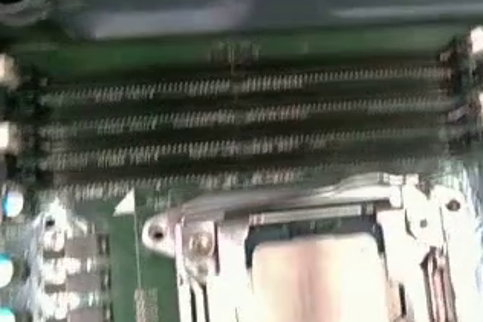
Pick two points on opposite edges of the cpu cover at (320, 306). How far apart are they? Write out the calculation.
Real size ≈ 9.5 cm
Edges: (181, 318), (482, 293)
Size in the image = √((482 - 181)² + (318 - 293)²) = 302 px
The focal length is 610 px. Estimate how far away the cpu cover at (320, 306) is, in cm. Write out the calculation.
Distance = focal length × real size / size in the image = 610 × 9.5 / 302 = 19.2 cm
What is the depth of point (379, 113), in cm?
19.8
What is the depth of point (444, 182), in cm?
19.7
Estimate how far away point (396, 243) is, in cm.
18.6
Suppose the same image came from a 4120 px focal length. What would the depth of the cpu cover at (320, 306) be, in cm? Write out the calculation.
Distance = focal length × real size / size in the image = 4120 × 9.5 / 302 = 129.6 cm
